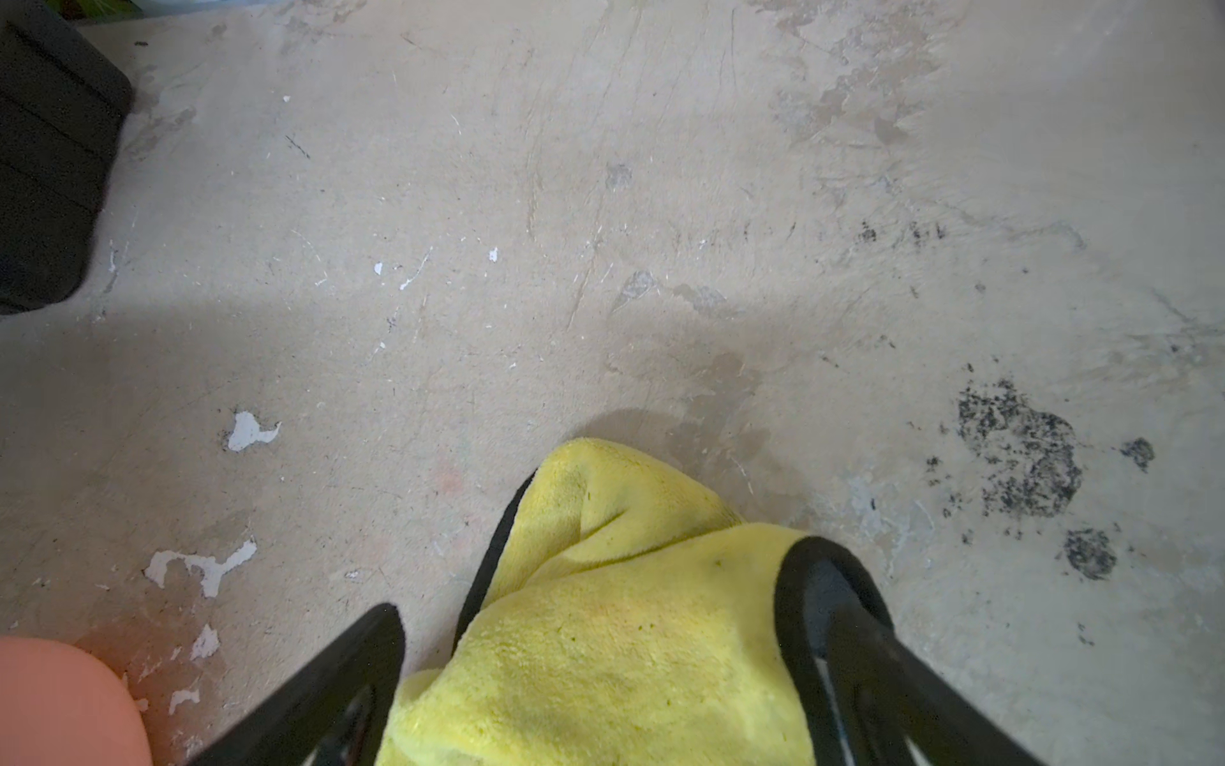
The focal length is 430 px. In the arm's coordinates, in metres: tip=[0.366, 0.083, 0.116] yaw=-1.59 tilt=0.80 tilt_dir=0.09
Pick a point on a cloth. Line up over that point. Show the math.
Cloth: at (619, 658)
Going straight down, the gripper lands at: (633, 592)
Error right in the picture: about -0.005 m
Error up in the picture: about -0.019 m
Picture right, in the arm's axes = (cos(yaw), sin(yaw)) = (cos(-1.59), sin(-1.59)) = (-0.019, -1.000)
Picture up, in the arm's axes = (-sin(yaw), cos(yaw)) = (1.000, -0.019)
Move = error right * picture right + error up * picture up = -0.005 * (-0.019, -1.000) + (-0.019) * (1.000, -0.019) = (-0.019, 0.005) m
Goal = tip + move = (0.366, 0.083) + (-0.019, 0.005) = (0.347, 0.088) m
Length of the move = sqrt((-0.019)^2 + 0.005^2) = 0.01965 m
Lined up before the move (within 0.02 m)? 0.01965 < 0.02, so yes
